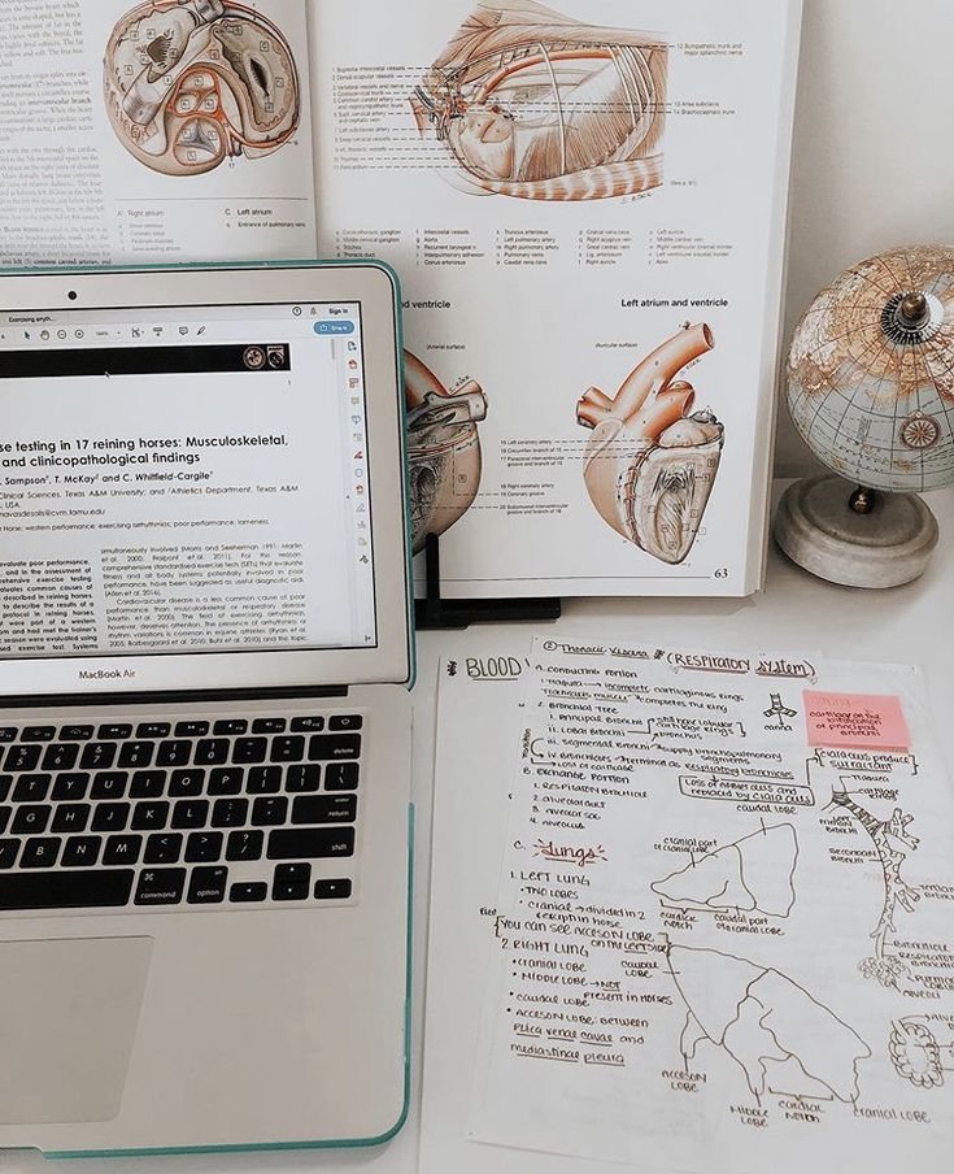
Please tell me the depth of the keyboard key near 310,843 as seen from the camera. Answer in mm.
800
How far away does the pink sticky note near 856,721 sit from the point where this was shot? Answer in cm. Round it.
88
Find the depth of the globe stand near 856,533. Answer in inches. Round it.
37
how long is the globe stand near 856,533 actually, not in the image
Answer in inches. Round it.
4
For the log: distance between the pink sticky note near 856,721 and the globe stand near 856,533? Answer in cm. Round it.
12
